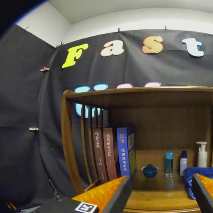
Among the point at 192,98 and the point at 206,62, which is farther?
the point at 206,62

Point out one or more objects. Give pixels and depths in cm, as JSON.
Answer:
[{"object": "top shelf", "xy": [158, 92], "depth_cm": 30.7}, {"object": "countertop", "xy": [158, 197], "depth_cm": 29.4}, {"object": "small blue lidded cup", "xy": [149, 170], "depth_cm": 45.6}, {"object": "wooden cabinet", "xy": [67, 142], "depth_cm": 35.2}, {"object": "white pump dispenser", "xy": [201, 155], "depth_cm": 39.9}, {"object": "folded blue towel", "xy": [212, 175], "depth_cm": 25.5}]

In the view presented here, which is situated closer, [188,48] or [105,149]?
[105,149]

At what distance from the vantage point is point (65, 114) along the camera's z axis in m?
0.374

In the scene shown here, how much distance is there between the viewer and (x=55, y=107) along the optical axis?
1.138 meters

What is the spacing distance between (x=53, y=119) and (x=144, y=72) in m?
0.885

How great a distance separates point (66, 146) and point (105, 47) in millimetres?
988

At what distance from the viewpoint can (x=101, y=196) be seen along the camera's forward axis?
88 millimetres

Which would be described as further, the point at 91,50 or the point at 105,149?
the point at 91,50

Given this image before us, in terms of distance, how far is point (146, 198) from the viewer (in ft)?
1.001

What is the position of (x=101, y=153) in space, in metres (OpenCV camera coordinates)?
(-0.028, 0.199, 0.463)

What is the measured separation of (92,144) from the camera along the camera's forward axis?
48.2 cm

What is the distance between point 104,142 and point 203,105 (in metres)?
0.492

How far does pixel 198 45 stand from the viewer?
75.5 centimetres

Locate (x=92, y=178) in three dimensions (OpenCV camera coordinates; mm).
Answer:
(-80, 293, 420)

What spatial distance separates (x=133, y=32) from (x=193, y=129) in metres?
1.034

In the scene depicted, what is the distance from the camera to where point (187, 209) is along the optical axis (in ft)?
0.615

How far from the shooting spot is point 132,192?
362 millimetres
